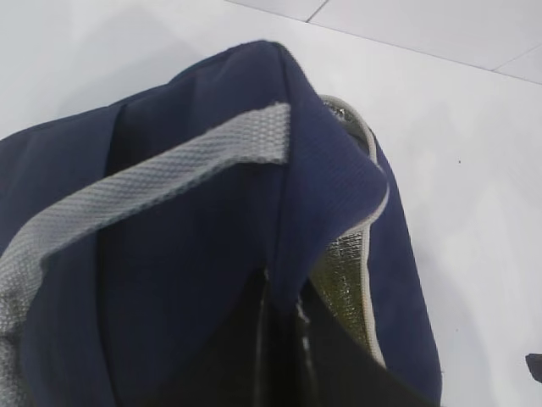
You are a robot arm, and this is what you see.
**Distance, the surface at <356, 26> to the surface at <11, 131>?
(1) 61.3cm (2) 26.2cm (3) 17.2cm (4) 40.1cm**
4

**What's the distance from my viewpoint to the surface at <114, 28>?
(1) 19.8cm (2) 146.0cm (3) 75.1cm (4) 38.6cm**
4

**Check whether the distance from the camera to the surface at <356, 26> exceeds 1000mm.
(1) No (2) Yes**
1

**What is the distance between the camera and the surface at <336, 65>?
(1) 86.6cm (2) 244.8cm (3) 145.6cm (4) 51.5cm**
4

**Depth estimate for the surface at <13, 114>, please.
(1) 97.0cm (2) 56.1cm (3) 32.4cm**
3

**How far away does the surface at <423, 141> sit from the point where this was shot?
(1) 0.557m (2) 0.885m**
1

